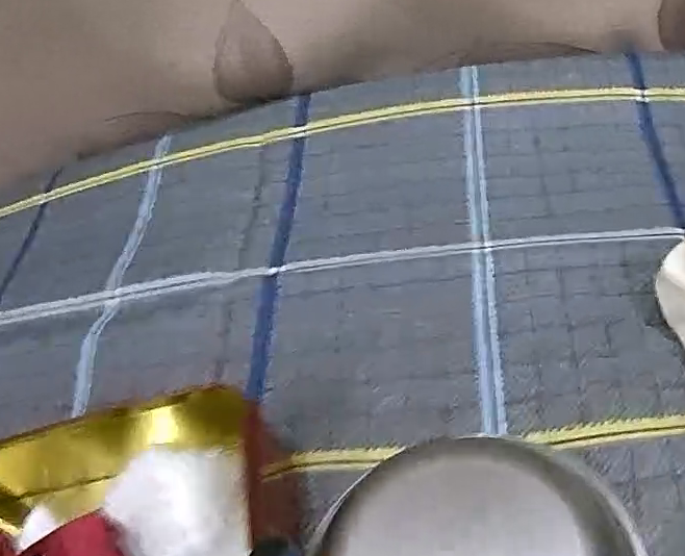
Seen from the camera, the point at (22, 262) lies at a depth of 41.1 centimetres.
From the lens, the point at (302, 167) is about 38.4 centimetres away.
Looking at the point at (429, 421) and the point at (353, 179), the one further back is the point at (353, 179).
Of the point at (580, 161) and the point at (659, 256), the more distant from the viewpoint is the point at (580, 161).
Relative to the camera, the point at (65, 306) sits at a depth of 36.6 centimetres.
